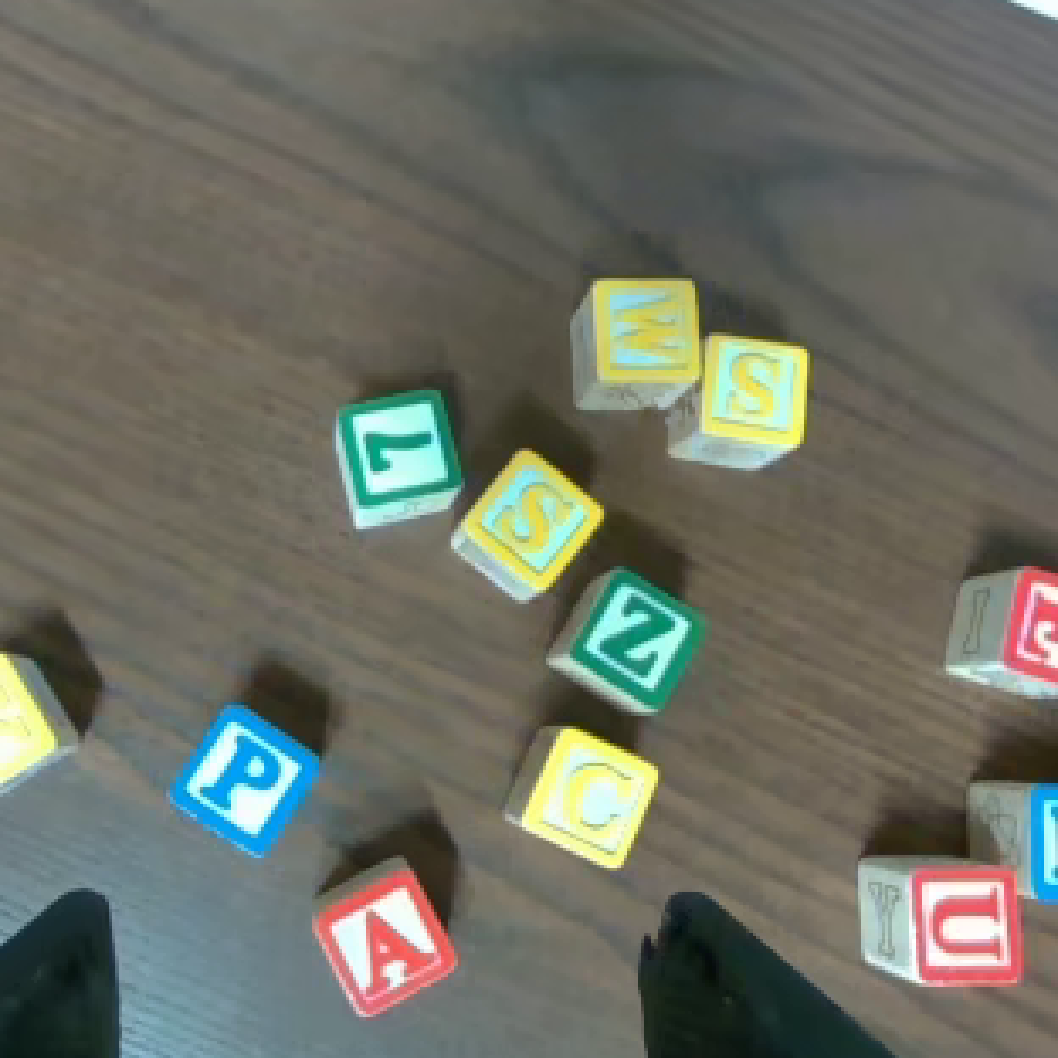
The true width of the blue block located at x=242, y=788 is 3.0 centimeters.
